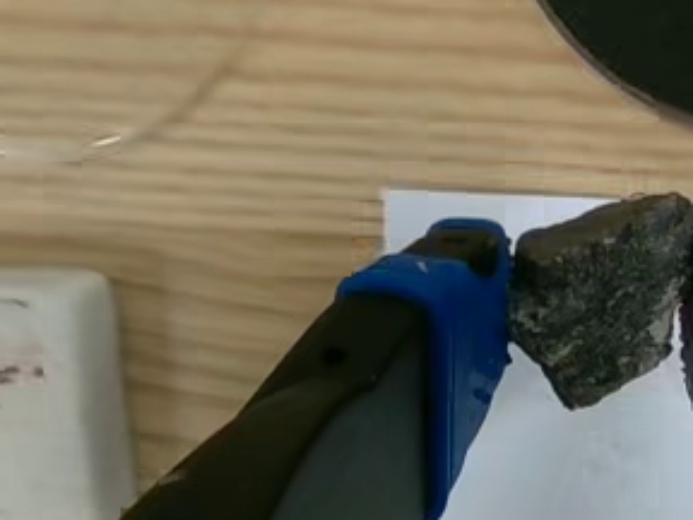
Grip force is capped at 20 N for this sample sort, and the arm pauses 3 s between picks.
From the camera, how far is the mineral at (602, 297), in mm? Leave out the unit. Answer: 135
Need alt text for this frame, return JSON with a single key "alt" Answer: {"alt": "Robot gripper with a blue fingertip touching a dark rough stone above white paper on a wooden table"}
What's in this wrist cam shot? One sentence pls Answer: A gripper with a blue fingertip is up against a rough dark rock over a white sheet on a wood-grain surface, with a white block-like item at the left and a dark rounded object in the top right corner.
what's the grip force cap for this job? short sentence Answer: The grip force is capped at 20 N.
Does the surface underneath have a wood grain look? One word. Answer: Yes
